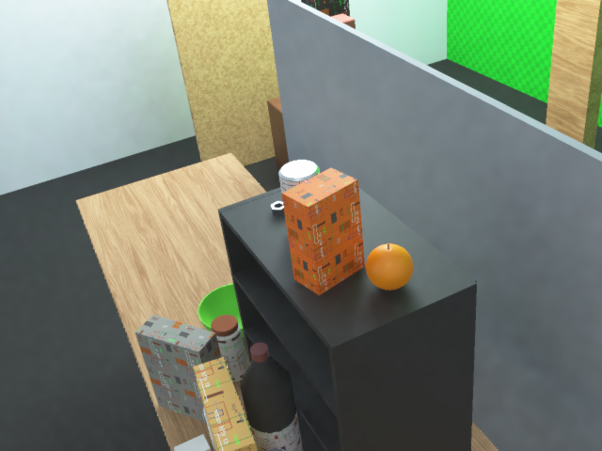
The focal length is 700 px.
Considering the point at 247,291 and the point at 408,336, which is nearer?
the point at 408,336

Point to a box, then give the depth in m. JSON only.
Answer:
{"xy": [324, 229], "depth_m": 0.997}

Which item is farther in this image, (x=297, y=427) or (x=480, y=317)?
(x=480, y=317)

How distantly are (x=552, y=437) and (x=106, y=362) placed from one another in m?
1.621

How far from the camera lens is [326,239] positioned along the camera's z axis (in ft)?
3.306

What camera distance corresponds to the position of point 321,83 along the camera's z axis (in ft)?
6.771

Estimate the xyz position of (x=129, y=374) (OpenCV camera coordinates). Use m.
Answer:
(-0.610, 0.530, 2.476)

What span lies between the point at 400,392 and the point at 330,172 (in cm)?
35.2

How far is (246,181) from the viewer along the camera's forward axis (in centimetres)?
226.1

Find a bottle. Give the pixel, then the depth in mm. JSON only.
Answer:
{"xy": [270, 402], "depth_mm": 1160}

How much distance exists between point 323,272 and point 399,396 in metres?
0.228

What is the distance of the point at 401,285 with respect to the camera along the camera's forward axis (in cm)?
101.3

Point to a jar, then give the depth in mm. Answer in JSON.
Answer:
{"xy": [230, 345], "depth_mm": 1458}

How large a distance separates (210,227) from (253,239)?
2.901ft

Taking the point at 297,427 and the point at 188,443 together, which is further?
the point at 188,443

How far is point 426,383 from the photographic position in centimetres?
108.4

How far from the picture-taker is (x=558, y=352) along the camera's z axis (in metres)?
1.399

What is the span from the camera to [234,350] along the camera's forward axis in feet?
4.823

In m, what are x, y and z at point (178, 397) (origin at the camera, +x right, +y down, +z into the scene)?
(-0.252, 0.355, 1.433)

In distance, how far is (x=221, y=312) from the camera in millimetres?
1700
